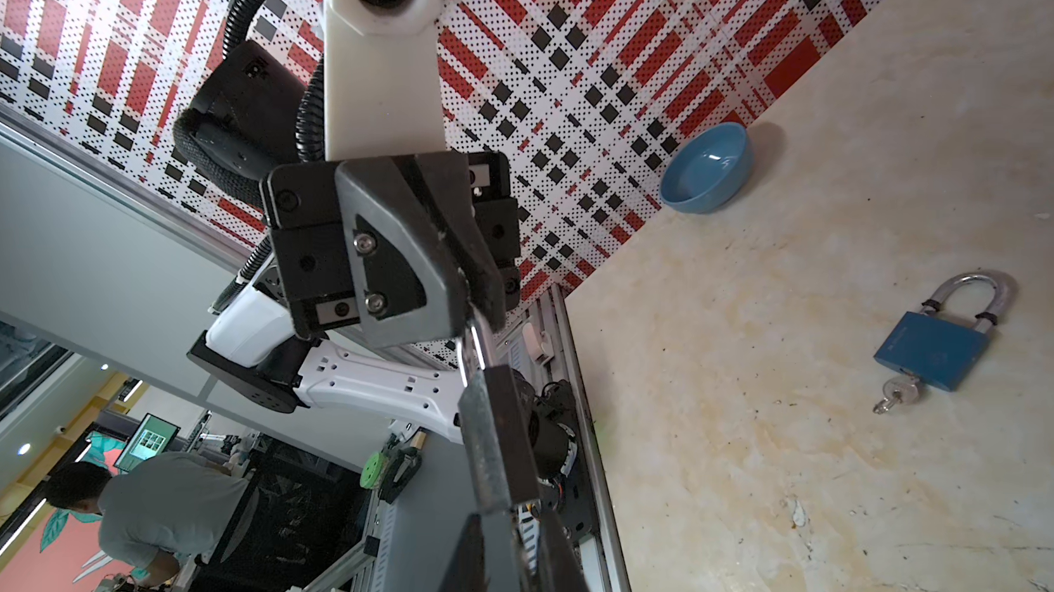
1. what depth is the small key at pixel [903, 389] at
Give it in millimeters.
290 mm.
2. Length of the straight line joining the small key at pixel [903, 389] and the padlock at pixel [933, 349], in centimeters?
3.0 cm.
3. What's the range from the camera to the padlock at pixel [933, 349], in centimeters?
28.3 cm.
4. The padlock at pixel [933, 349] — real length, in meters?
0.087 m.
